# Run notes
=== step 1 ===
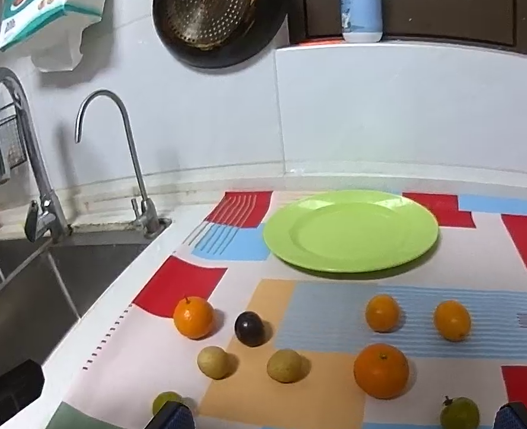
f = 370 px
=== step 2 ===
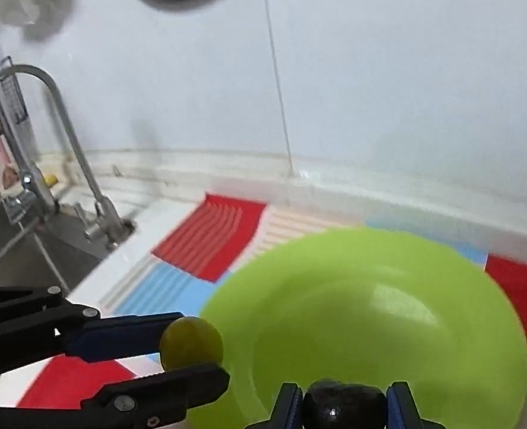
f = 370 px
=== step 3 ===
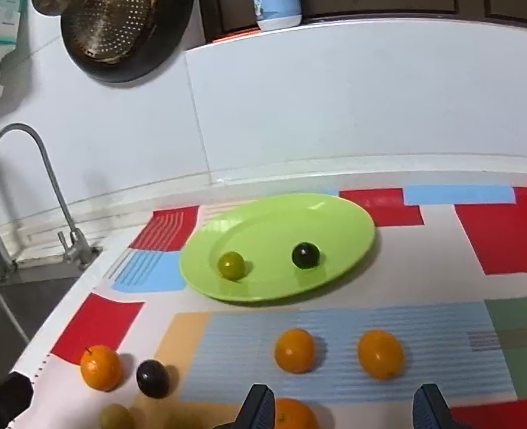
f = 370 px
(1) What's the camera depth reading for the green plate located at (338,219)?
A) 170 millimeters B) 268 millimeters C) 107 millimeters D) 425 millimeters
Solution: D) 425 millimeters
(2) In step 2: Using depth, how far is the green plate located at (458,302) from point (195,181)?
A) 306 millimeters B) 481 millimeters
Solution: A) 306 millimeters
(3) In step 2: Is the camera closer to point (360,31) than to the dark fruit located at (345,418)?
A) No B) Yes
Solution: A) No
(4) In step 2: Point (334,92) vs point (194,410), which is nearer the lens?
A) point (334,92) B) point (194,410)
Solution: B) point (194,410)
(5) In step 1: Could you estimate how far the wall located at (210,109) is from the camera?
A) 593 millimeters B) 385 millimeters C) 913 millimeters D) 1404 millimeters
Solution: A) 593 millimeters
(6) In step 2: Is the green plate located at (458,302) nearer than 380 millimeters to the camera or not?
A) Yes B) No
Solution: A) Yes
